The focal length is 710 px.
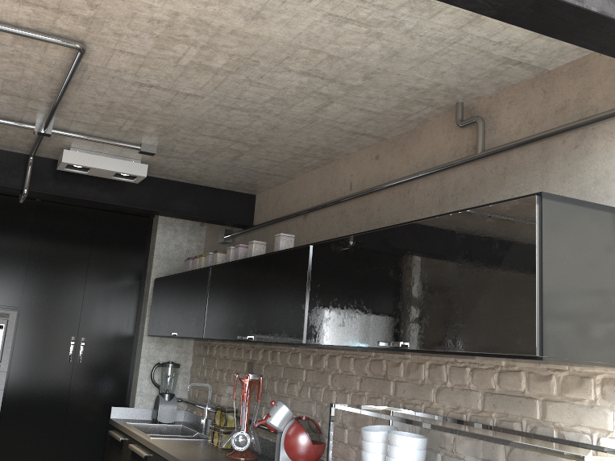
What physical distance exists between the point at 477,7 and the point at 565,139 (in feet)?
2.93

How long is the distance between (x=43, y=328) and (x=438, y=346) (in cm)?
378

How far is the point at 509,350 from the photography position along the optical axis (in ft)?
6.16

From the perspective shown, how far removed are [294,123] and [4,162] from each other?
6.25 feet

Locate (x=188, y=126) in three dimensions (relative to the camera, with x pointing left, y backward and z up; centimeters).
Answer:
(57, -335, 49)

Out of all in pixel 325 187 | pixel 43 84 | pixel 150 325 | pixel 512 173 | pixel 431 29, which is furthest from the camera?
pixel 150 325

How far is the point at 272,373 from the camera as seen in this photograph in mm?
4086

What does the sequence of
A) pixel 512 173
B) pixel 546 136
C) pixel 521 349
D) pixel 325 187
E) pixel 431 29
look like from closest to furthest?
pixel 521 349, pixel 431 29, pixel 546 136, pixel 512 173, pixel 325 187

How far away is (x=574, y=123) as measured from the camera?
222 cm

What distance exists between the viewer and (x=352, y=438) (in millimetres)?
3231

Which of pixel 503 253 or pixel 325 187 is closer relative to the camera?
pixel 503 253

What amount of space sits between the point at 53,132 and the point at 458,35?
2.17m

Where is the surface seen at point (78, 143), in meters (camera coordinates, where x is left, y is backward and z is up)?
(1.24, -3.79, 0.47)

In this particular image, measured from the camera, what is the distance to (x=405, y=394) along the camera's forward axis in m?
2.93

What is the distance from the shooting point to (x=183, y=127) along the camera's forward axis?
3364mm

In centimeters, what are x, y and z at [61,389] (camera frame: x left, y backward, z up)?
(176, -514, -113)

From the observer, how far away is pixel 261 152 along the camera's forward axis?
370cm

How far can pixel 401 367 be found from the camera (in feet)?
9.76

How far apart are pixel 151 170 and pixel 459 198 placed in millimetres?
2154

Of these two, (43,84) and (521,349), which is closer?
(521,349)

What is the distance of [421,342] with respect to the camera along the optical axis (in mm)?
2219

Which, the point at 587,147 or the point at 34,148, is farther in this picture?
the point at 34,148

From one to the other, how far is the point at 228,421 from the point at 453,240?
2393mm
